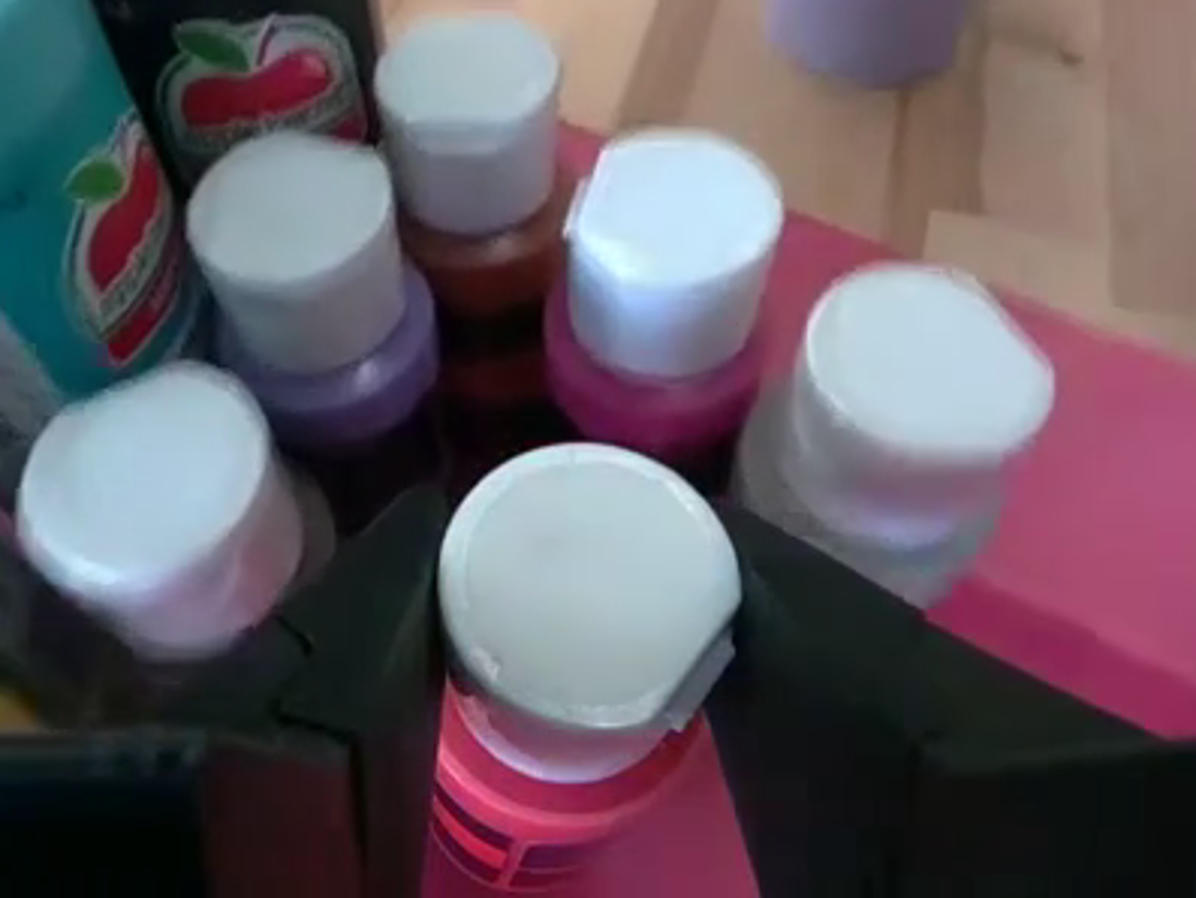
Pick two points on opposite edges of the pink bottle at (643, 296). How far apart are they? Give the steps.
True size: about 2.5 cm
Edges: (569, 278), (753, 324)
Apparent size = sqrt((753 - 569)^2 + (324 - 278)^2) = 190 px
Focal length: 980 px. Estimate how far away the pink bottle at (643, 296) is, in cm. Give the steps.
Depth = focal length * true size / apparent size = 980 * 2.5 / 190 = 12.9 cm
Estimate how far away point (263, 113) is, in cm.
14.1
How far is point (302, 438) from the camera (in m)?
0.143
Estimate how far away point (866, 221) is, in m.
0.253
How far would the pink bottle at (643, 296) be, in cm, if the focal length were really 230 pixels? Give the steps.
Depth = focal length * true size / apparent size = 230 * 2.5 / 190 = 3.0 cm
